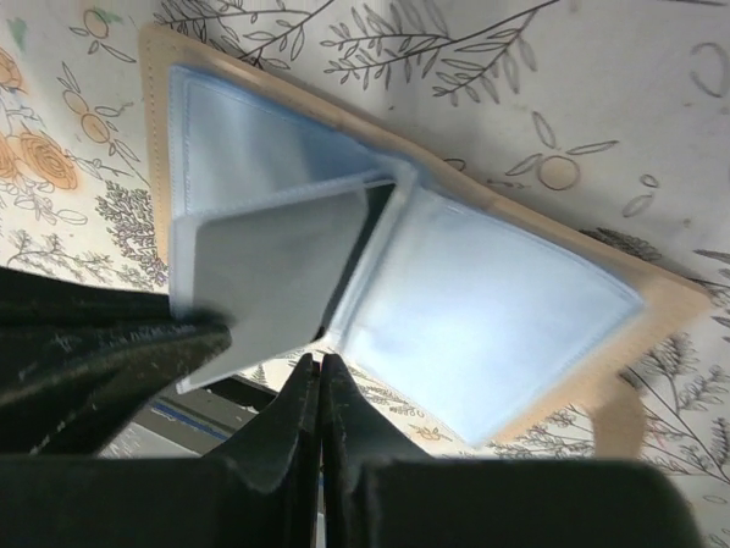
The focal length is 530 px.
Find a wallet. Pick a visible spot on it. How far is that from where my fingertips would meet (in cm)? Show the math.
Where the fingertips would meet: at (322, 364), depth ≈ 14.9 cm
Wallet: at (339, 244), depth ≈ 14.9 cm
Ahead = object depth - fingertip depth = 14.9 - 14.9 = 0.0 cm
Right of the fingertips ≈ 0.5 cm
Down from the fingertips ≈ -3.4 cm
Straight-line distance = √(ahead² + right² + down²) = √(0.0² + 0.5² + (-3.4)²) = 3.4 cm
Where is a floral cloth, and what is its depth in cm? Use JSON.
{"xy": [634, 112], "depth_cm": 10.5}
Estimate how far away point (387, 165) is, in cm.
13.7
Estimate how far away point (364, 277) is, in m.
0.169
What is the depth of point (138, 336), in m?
0.128
